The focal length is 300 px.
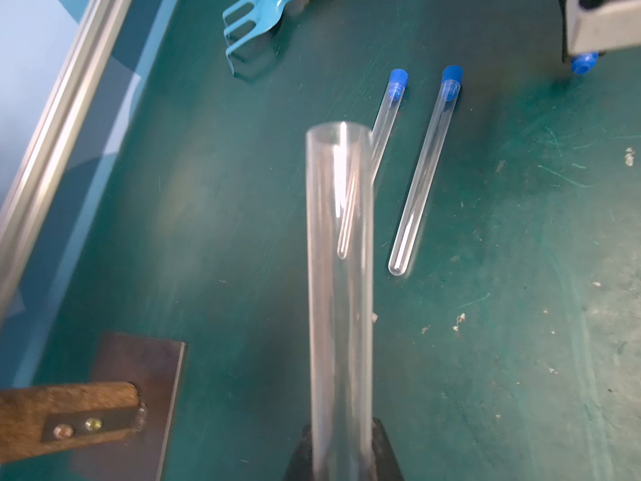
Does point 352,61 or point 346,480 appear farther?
point 352,61

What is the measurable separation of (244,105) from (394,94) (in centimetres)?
18.1

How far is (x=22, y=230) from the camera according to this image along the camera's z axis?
35.9 cm

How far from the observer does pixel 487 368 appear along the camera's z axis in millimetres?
180

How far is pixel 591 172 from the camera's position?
7.25 inches

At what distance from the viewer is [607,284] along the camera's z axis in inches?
6.48

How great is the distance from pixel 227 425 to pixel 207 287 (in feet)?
0.393

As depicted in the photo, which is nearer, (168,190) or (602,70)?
(602,70)

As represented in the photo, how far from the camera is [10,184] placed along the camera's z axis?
383 mm

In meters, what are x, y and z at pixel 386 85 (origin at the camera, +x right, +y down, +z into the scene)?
(0.060, -0.128, 0.275)

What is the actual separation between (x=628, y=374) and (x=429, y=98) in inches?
8.57

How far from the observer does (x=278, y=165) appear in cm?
30.9

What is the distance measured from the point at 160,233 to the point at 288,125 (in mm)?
189

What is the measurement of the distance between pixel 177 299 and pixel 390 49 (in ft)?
1.020

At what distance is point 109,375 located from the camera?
13.22 inches

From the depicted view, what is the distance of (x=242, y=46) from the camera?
388 millimetres

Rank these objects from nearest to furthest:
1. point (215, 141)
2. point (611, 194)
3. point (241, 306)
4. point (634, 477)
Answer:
point (634, 477), point (611, 194), point (241, 306), point (215, 141)

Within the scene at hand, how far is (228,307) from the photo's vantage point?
28.8 centimetres

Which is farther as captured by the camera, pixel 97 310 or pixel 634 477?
pixel 97 310

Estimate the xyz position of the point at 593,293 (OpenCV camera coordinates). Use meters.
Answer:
(0.161, 0.029, 0.166)

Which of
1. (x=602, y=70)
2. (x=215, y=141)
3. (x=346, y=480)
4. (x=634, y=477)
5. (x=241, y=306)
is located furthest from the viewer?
(x=215, y=141)

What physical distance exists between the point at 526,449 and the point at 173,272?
33.7 cm

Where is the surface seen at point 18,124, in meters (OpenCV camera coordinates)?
(-0.353, -0.126, 0.384)
